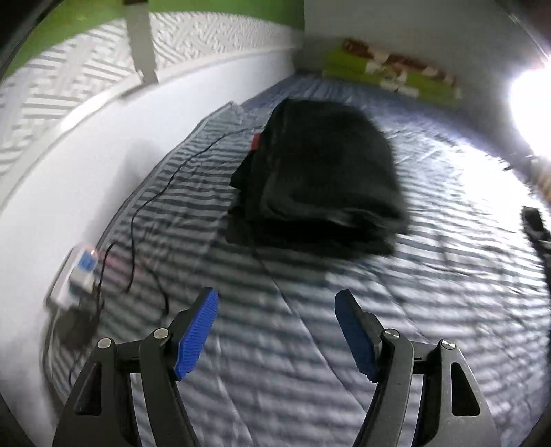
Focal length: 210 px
Operator: The striped bed cover near (x=262, y=361) or the spot at (x=434, y=166), farther from camera?
Robot: the spot at (x=434, y=166)
Operator: checking depth order, the spot at (x=188, y=216) or the spot at (x=188, y=356) nearer the camera?
Robot: the spot at (x=188, y=356)
Operator: Compare the spot at (x=169, y=75) with the spot at (x=117, y=221): which one is closer to the camera?
Robot: the spot at (x=169, y=75)
Operator: How far does the spot at (x=290, y=106) lie from the point of view of this shot? Round it.
Robot: 0.34m
Operator: The spot at (x=221, y=101) — depth? Round it.
Robot: 0.64m
Operator: Could you tell me how far apart the spot at (x=221, y=101) and the striped bed cover near (x=262, y=361) really are? Round it.
Robot: 0.76m
